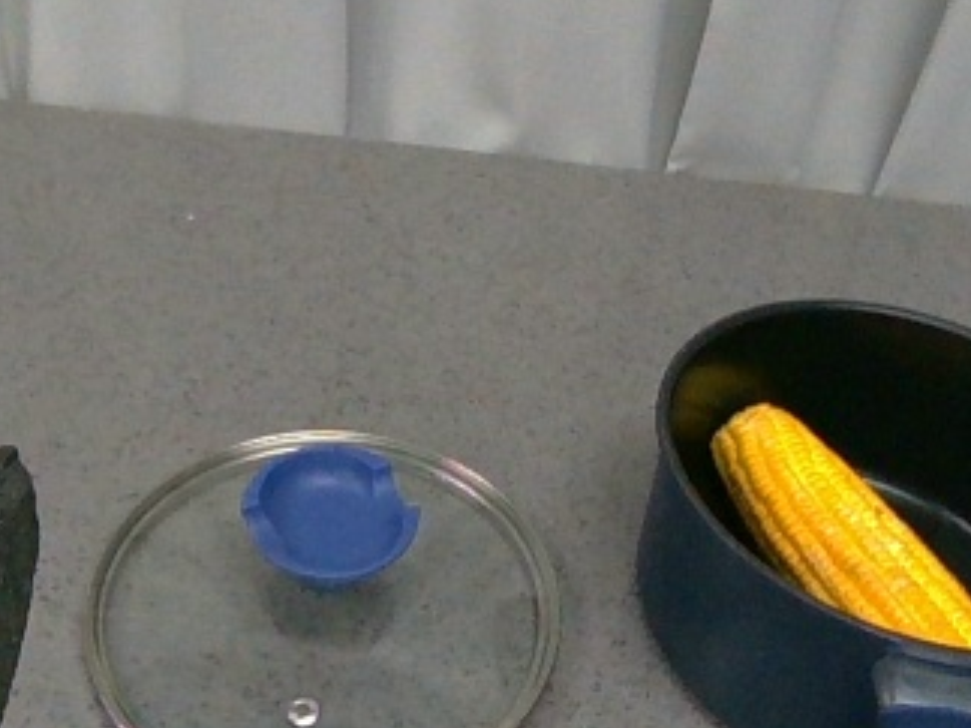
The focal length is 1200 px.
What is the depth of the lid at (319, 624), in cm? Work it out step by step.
Real size ~ 16.7 cm
Opposite edges: (88, 624), (557, 624)
Apparent size = 557 - 88 = 469 px
Depth = focal length * real size / apparent size = 1200 * 16.7 / 469 = 42.7 cm
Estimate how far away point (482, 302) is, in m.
0.61
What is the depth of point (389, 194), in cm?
69.1
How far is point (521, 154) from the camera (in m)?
0.74
